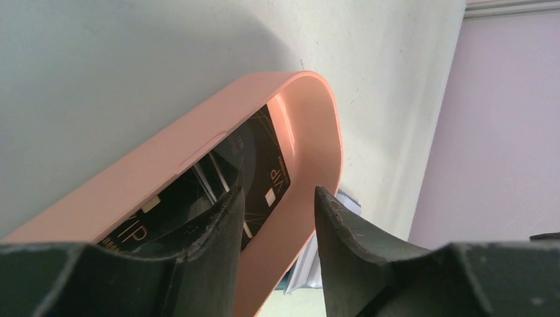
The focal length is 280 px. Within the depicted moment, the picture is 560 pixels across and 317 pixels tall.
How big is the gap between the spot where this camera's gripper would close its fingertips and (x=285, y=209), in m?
0.055

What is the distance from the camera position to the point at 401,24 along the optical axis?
36.4 centimetres

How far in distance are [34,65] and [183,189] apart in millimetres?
72

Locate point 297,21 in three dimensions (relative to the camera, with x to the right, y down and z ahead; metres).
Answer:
(0.011, -0.098, 0.200)

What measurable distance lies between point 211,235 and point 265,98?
0.064 metres

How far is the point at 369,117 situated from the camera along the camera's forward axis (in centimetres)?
33.7

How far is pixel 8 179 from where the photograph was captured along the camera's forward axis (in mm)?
96

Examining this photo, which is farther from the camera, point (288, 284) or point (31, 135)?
point (288, 284)

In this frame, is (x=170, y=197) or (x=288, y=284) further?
(x=288, y=284)

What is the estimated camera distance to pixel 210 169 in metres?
0.147

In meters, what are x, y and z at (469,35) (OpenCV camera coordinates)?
(0.484, -0.319, 0.721)

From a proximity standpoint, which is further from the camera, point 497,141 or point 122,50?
point 497,141

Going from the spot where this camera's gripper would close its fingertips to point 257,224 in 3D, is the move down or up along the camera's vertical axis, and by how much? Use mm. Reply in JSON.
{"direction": "down", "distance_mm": 25}

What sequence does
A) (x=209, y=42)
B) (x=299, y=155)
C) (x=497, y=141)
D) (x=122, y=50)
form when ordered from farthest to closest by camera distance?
(x=497, y=141) → (x=299, y=155) → (x=209, y=42) → (x=122, y=50)

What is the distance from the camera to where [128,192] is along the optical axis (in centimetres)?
9.3

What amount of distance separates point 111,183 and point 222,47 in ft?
0.303

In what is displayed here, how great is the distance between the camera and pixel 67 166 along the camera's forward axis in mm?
108

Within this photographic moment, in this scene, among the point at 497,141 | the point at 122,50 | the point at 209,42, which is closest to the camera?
the point at 122,50

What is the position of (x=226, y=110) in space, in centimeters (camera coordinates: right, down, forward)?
(-2.4, -2.1, 12.3)

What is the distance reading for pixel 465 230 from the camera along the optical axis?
0.665 meters

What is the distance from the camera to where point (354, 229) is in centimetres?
8.9

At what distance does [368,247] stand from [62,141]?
11.4 centimetres

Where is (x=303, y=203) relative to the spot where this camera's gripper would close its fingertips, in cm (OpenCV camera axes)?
(1.7, 1.3, 5.4)

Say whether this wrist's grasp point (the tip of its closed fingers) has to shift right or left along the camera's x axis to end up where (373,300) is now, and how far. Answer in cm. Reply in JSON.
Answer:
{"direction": "right", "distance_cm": 2.0}

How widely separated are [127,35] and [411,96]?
444 millimetres

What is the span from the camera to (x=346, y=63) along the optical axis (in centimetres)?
26.7
